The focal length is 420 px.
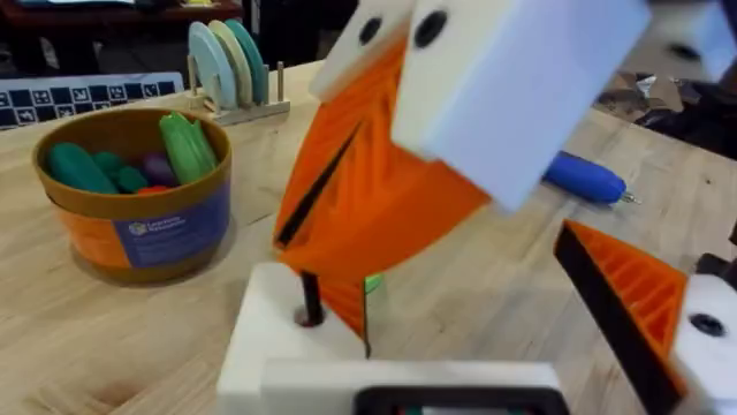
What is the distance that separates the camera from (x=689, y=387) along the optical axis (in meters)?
0.079

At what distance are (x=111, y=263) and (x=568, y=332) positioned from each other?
384 mm

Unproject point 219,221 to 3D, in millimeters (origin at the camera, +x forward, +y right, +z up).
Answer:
(348, -121, -8)

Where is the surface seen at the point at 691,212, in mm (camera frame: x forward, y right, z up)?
(579, 451, -1)

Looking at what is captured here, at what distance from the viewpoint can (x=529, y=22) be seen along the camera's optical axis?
90mm

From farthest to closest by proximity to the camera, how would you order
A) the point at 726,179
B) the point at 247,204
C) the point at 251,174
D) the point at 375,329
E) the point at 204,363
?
the point at 726,179 > the point at 251,174 > the point at 247,204 > the point at 375,329 > the point at 204,363

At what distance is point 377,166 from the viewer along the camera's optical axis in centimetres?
11.7

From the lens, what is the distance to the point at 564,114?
3.96 inches

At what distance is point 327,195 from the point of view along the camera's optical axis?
13.3 cm

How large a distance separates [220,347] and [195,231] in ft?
0.296

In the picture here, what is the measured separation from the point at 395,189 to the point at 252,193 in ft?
1.255

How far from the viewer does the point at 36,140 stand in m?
0.488

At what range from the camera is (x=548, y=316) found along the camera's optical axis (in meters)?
0.384

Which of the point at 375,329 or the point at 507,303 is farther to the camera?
the point at 507,303

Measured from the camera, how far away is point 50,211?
0.397m

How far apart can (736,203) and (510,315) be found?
0.494 m

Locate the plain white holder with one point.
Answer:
[276,336]

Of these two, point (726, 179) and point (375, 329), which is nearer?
point (375, 329)

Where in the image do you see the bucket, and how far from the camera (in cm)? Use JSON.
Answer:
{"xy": [137, 208], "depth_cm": 28.7}
